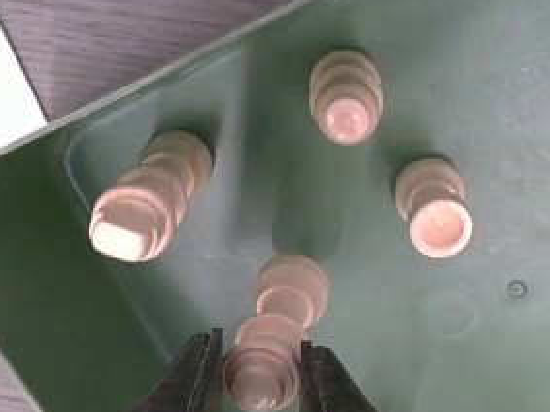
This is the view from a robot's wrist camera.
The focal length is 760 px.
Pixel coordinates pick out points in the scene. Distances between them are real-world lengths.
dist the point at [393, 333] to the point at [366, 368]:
1.3 centimeters
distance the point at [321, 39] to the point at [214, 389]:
9.3 centimeters
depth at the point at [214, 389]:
11.9 centimeters
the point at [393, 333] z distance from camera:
20.2 centimeters
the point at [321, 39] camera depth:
18.0 centimeters
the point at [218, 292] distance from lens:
20.3 centimeters
